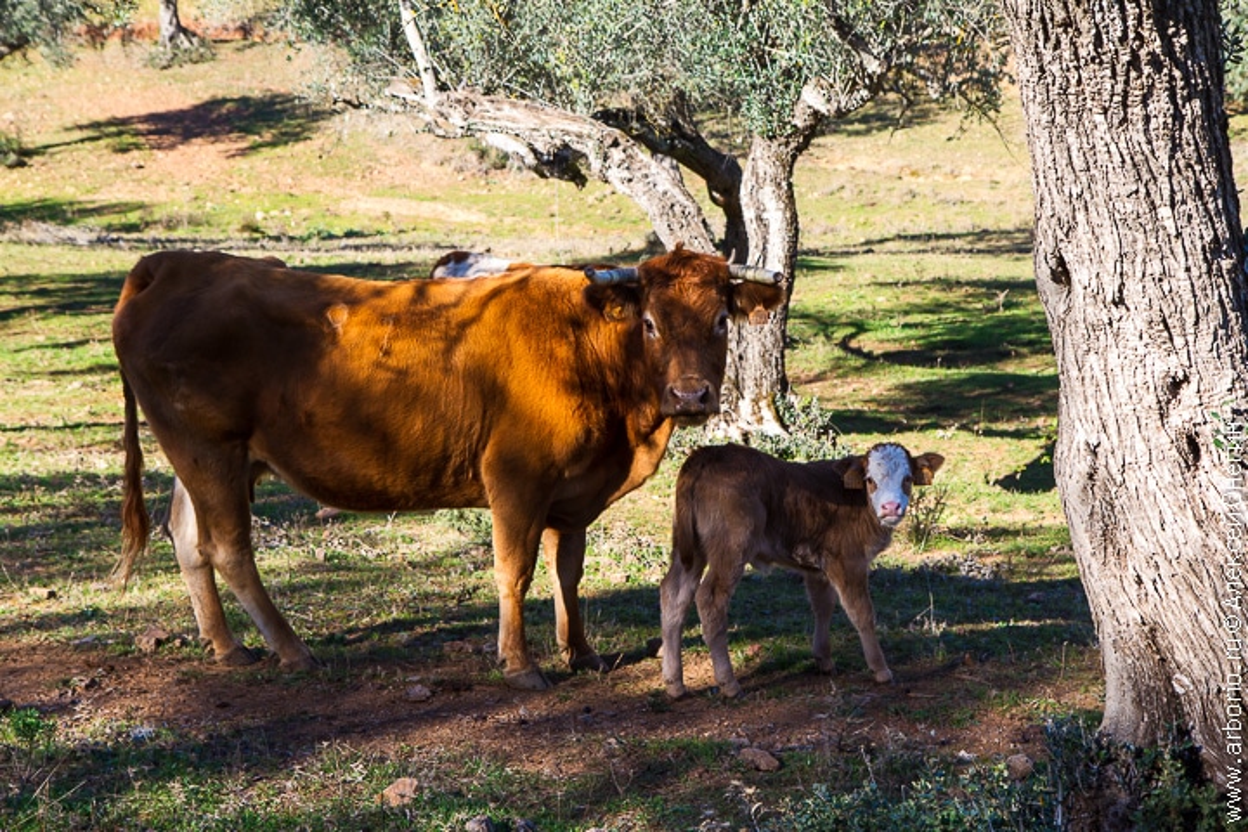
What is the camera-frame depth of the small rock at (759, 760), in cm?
1360.9
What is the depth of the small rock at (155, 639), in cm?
1775.0
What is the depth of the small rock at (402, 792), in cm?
1293.0
